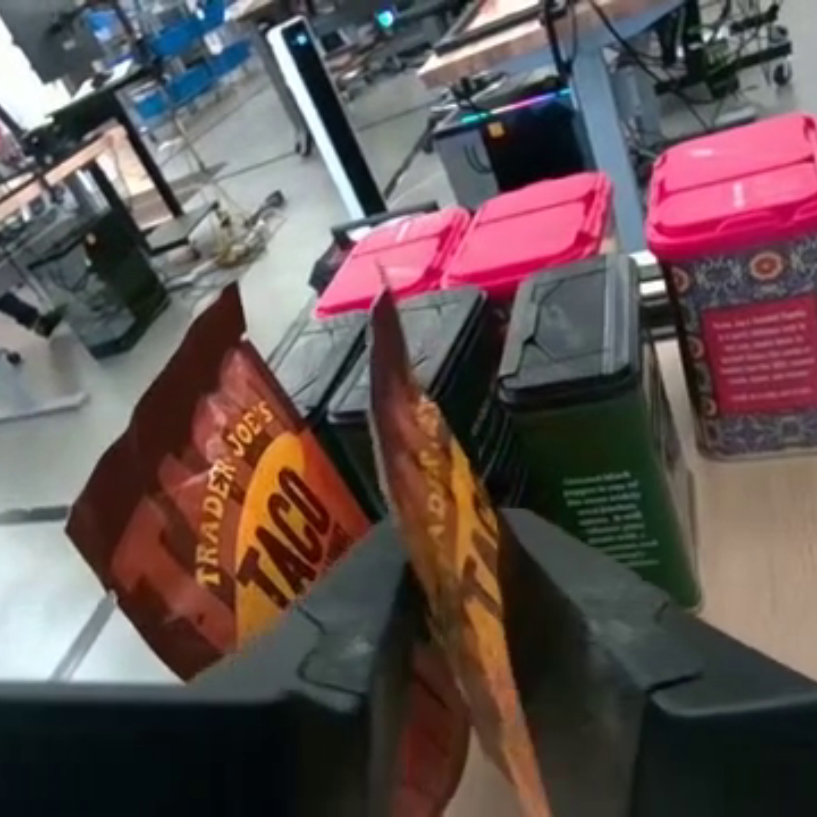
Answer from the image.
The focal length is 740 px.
Tell me how to nudge the arm so it's aiming right at the red-lidded tub located at [747, 191]. Give it in inches. No need to be exact. Format: JSON Use signs: + is right and down.
Answer:
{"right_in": 3, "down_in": -2}
What's the approach-axis offset to the red-lidded tub located at [747, 191] from the fingertips? Give it in inches. No need to be exact. Format: JSON
Answer:
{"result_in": 4}
Give me the depth of the orange-brown packet located at [450, 507]. Give it in inches. No need to be exact. Format: JSON
Answer:
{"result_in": 4}
